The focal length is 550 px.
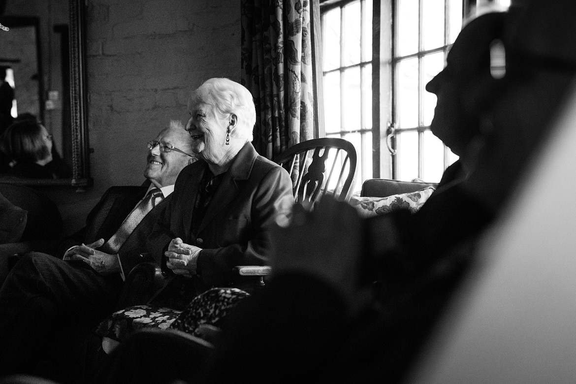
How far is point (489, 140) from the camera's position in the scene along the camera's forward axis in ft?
1.60

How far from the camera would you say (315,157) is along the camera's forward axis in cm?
239

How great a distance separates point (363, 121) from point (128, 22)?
1814 millimetres

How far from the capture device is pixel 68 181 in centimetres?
371

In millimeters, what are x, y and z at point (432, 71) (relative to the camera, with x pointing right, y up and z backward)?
(743, 617, -2797)

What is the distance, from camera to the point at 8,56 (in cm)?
370

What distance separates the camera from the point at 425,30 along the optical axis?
283 cm

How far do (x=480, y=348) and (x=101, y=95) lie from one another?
373 cm

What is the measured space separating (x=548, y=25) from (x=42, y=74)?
3.83 m

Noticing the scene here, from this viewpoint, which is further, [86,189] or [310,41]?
[86,189]

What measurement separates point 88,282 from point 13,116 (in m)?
1.95

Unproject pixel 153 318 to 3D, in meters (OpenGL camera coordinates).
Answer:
(-0.43, -0.40, -1.74)

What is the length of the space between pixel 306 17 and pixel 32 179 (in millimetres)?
2147

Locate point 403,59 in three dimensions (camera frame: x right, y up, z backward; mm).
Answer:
(626, 717, -2961)

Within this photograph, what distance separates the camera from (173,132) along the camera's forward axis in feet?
9.46

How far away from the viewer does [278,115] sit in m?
3.07

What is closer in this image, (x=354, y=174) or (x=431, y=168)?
(x=354, y=174)

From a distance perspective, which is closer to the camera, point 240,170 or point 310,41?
point 240,170

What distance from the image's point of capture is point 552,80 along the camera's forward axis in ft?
1.40

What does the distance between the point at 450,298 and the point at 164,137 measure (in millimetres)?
2551

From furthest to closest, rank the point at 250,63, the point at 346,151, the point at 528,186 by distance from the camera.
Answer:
the point at 250,63 > the point at 346,151 > the point at 528,186

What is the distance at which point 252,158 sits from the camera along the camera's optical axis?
207 cm

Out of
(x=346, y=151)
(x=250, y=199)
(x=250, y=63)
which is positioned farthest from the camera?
(x=250, y=63)
